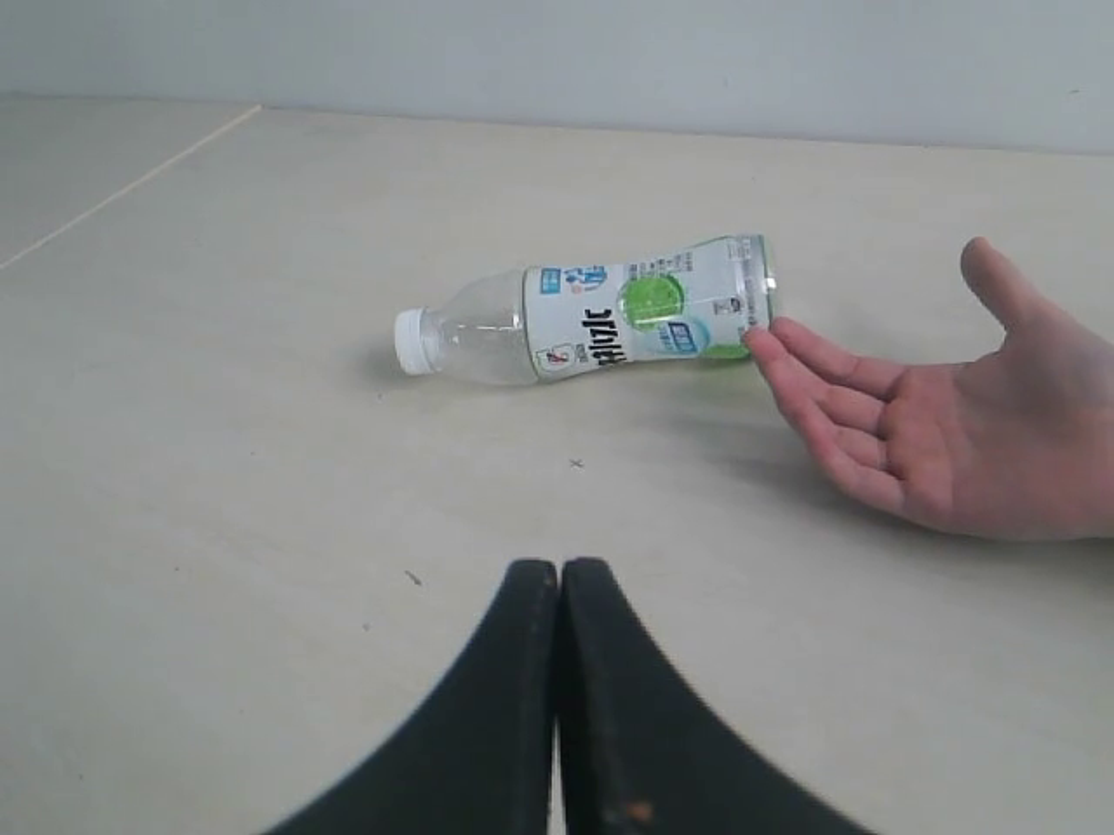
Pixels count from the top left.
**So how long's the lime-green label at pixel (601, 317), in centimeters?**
13.4 centimeters

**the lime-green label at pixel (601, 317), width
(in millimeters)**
58 millimeters

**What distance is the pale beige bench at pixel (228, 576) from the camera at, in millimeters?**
463 millimeters

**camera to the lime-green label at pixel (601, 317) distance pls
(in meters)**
0.481 meters

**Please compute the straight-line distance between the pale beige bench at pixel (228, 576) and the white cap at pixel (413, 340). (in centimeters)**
16.8 centimeters

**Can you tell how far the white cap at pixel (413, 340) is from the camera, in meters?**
0.521 meters

